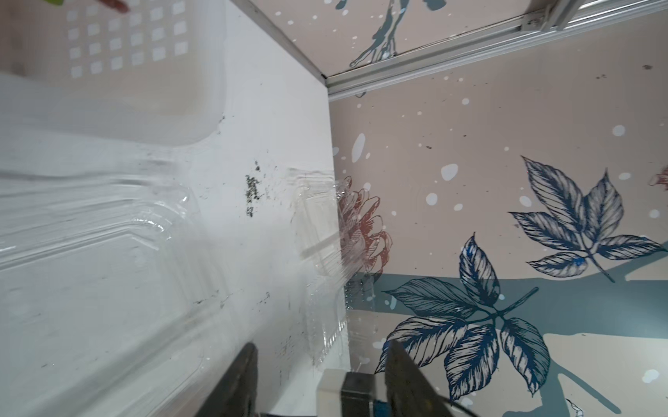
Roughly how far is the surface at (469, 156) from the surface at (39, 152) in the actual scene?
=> 587 millimeters
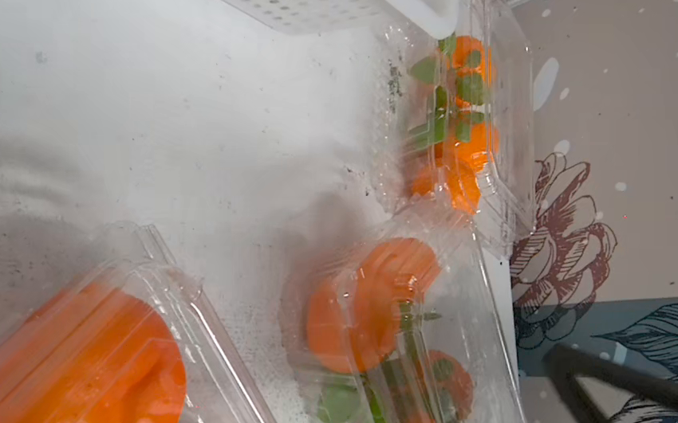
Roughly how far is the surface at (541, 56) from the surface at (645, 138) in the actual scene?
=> 173 millimeters
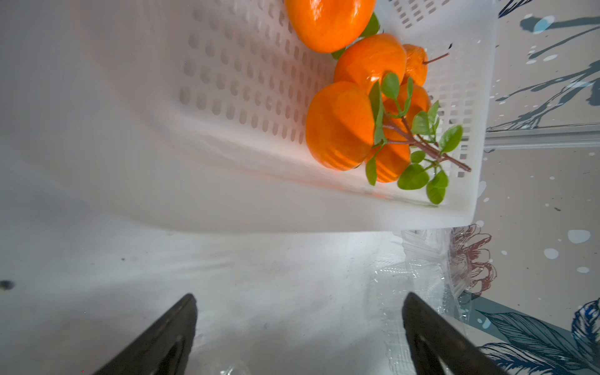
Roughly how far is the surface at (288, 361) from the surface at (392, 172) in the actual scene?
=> 202 millimeters
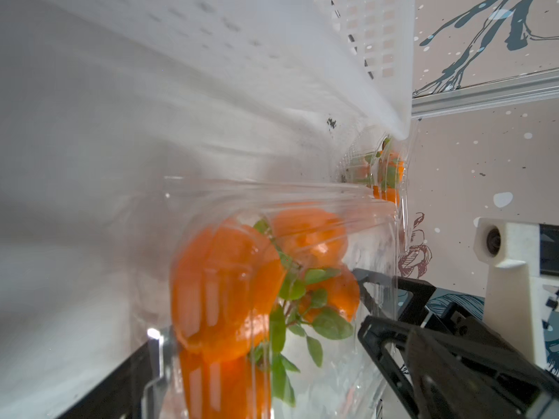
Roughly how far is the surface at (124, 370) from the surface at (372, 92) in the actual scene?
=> 124 millimeters
